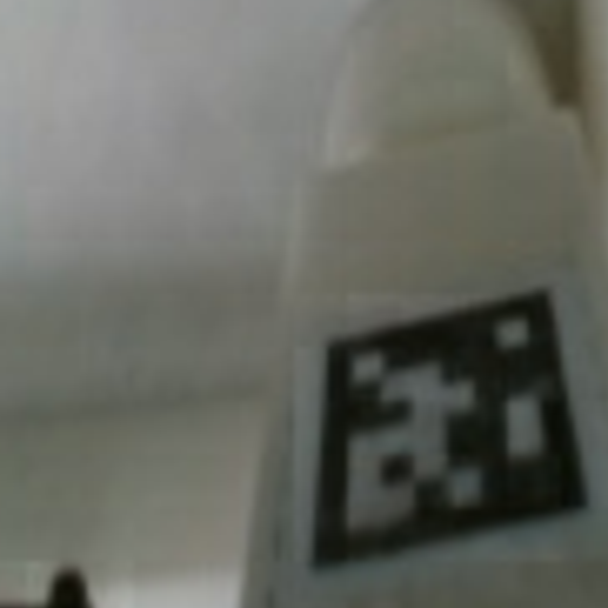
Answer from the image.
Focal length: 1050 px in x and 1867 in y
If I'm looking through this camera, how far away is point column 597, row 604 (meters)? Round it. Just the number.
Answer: 0.07
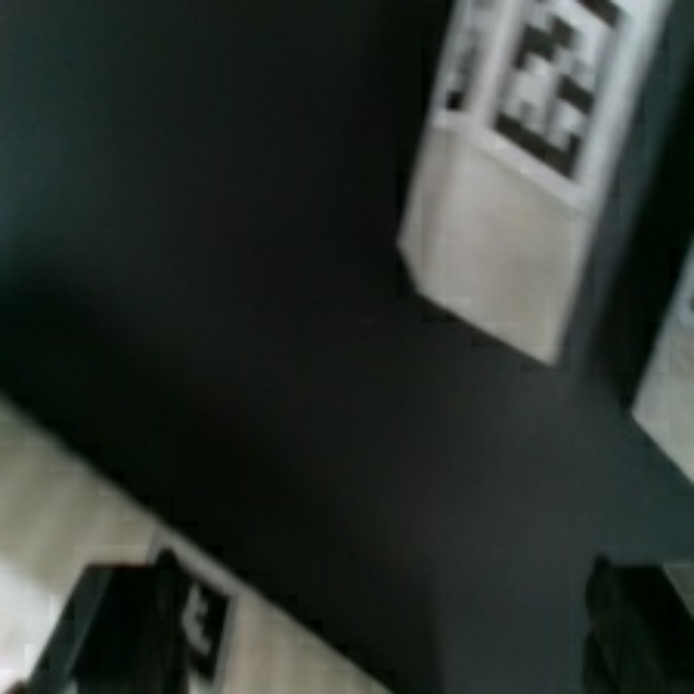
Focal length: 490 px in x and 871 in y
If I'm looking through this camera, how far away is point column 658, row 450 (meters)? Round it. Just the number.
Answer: 0.15
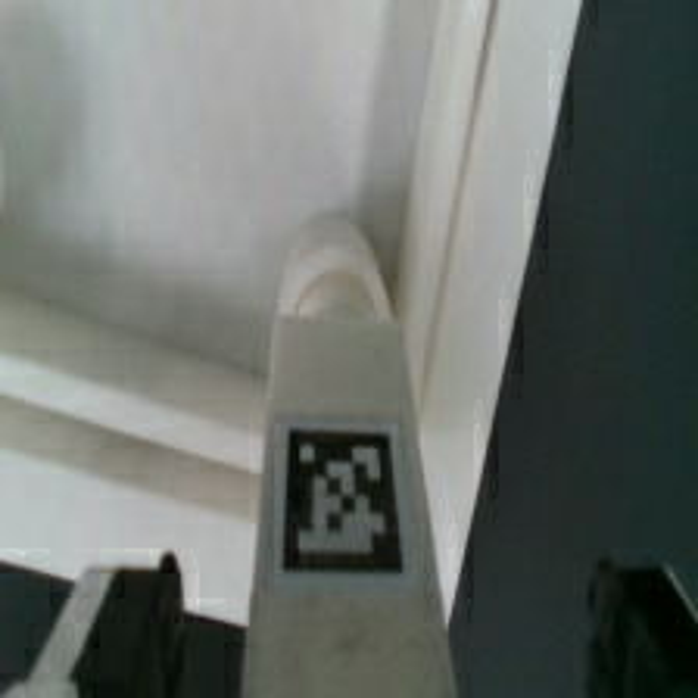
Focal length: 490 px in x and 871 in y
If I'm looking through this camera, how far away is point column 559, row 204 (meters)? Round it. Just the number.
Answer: 0.16
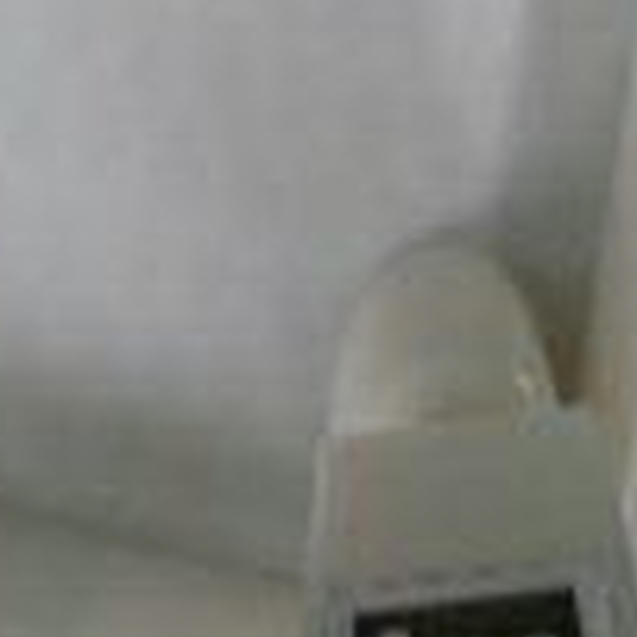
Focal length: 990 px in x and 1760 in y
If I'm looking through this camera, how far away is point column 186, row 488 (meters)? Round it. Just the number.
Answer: 0.14
